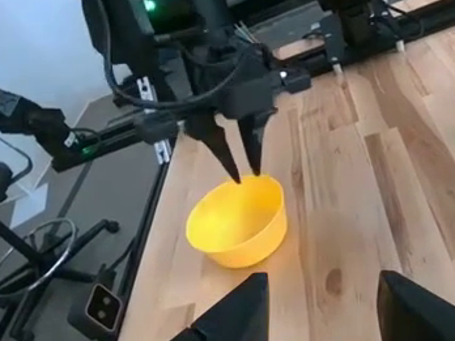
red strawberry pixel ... Not visible
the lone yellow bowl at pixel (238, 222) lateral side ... Left
